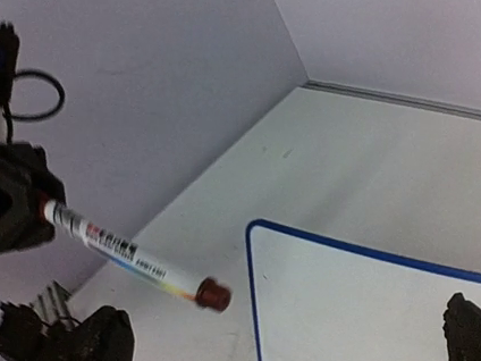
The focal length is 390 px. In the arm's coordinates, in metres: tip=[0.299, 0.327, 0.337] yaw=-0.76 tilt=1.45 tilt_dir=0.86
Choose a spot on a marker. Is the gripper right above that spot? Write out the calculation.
Marker: at (205, 292)
Where the gripper would land: below the image
Gap right in the image: about -0.024 m
Gap up in the image: about 0.013 m
Image right, in the arm's axes = (cos(yaw), sin(yaw)) = (cos(-0.76), sin(-0.76)) = (0.725, -0.689)
Image up, in the arm's axes = (-sin(yaw), cos(yaw)) = (0.689, 0.725)
Move = gap right * image right + gap up * image up = -0.024 * (0.725, -0.689) + 0.013 * (0.689, 0.725) = (-0.008, 0.026) m
Target = tip + move = (0.299, 0.327) + (-0.008, 0.026) = (0.291, 0.353) m
Length of the move = sqrt((-0.008)^2 + 0.026^2) = 0.027 m
Lined up (within 0.02 m)? 0.027 >= 0.02, so no
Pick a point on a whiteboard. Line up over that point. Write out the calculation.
Whiteboard: at (349, 316)
Where the gripper would land: below the image
Gap right in the image: about -0.023 m
Gap up in the image: about 0.107 m
Image right, in the arm's axes = (cos(yaw), sin(yaw)) = (cos(-0.76), sin(-0.76)) = (0.725, -0.689)
Image up, in the arm's axes = (-sin(yaw), cos(yaw)) = (0.689, 0.725)
Move = gap right * image right + gap up * image up = -0.023 * (0.725, -0.689) + 0.107 * (0.689, 0.725) = (0.057, 0.093) m
Target = tip + move = (0.299, 0.327) + (0.057, 0.093) = (0.356, 0.420) m
Length of the move = sqrt(0.057^2 + 0.093^2) = 0.109 m
Lined up before moving (within 0.02 m)? 0.109 >= 0.02, so no
